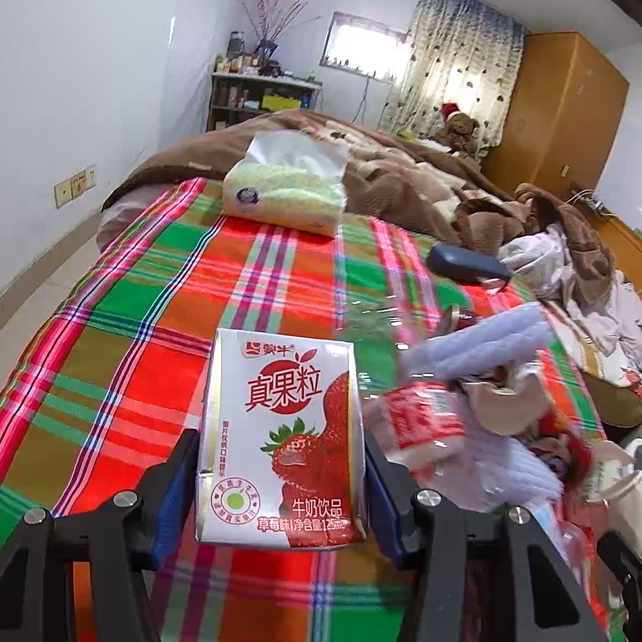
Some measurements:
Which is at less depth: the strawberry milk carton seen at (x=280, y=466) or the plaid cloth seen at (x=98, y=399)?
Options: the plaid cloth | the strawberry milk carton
the strawberry milk carton
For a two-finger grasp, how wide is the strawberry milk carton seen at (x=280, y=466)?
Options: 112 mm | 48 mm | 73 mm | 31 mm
48 mm
